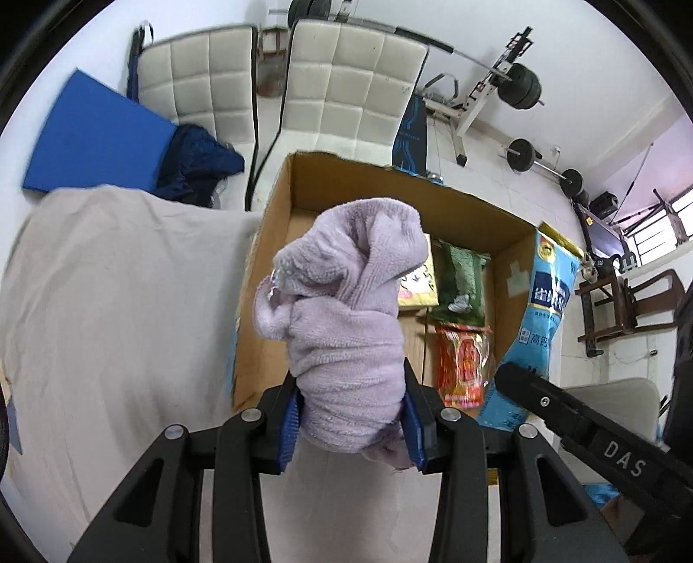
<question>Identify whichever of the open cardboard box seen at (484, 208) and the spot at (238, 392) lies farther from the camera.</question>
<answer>The open cardboard box seen at (484, 208).</answer>
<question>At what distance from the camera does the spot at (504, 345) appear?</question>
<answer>About 318 millimeters.</answer>
